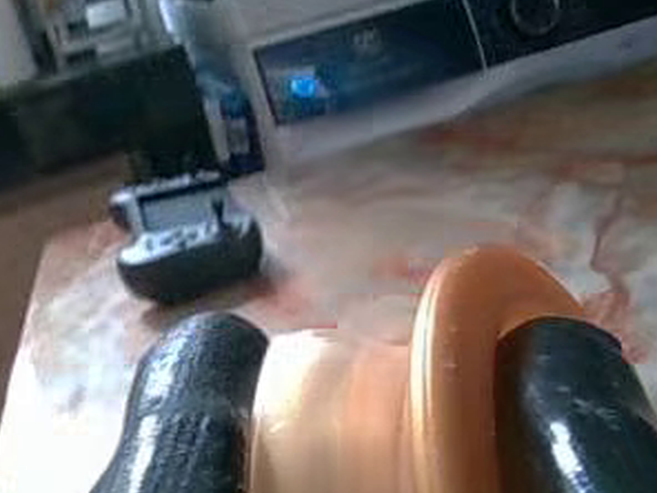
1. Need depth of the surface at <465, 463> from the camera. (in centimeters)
7.7 cm.
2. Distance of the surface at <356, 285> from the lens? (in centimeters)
51.5 cm.
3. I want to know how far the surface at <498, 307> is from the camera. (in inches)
3.9 in.
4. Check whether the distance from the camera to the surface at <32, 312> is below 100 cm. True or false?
True.
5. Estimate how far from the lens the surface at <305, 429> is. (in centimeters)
8.7 cm.
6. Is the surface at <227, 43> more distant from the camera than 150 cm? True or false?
False.
